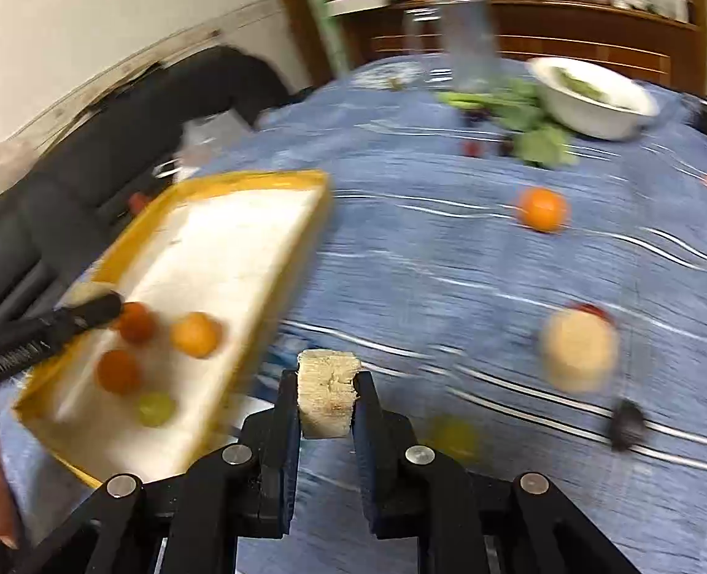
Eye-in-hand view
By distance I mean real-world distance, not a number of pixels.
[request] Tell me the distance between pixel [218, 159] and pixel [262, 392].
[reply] ~0.382 m
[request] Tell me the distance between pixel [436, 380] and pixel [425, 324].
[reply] ~0.040 m
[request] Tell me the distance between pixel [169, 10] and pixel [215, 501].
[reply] ~1.632 m
